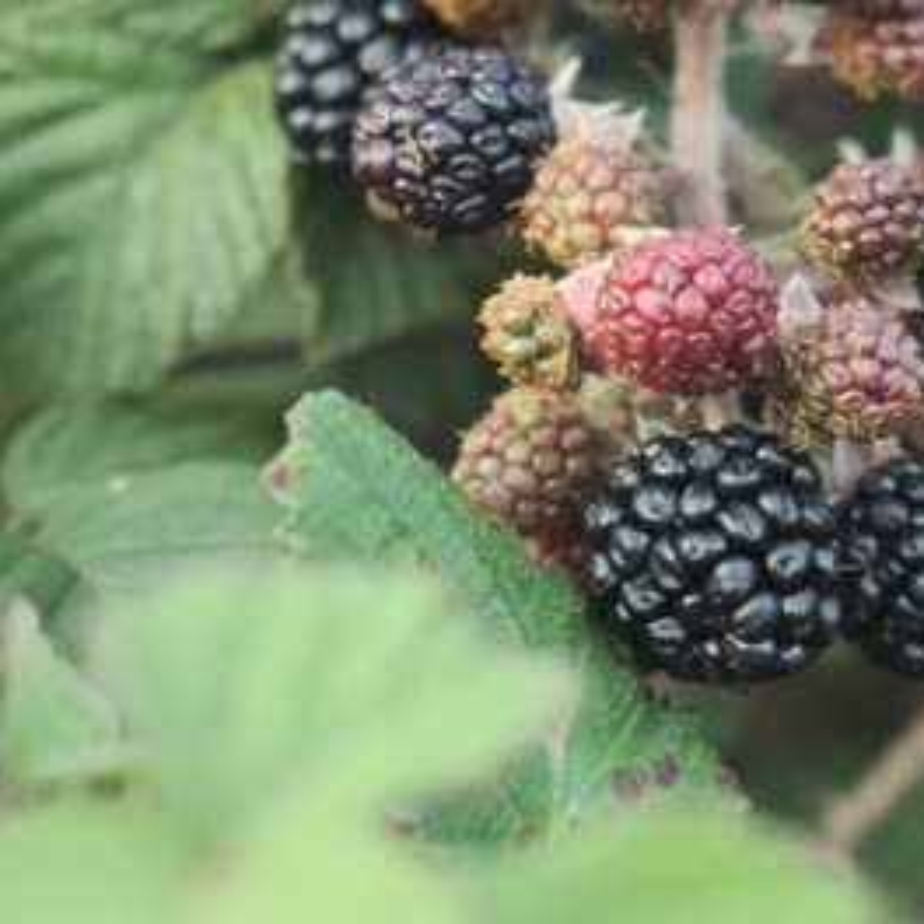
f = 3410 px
The ripe black blackberry at (715, 558) is approximately 1.9 centimeters in width.
Side to side, the width of the unripe green blackberry at (533, 463) is about 1.0 centimeters.
A grasp on the ripening berry turning red at (687, 313) requires a jaw opening of about 1.3 centimeters.
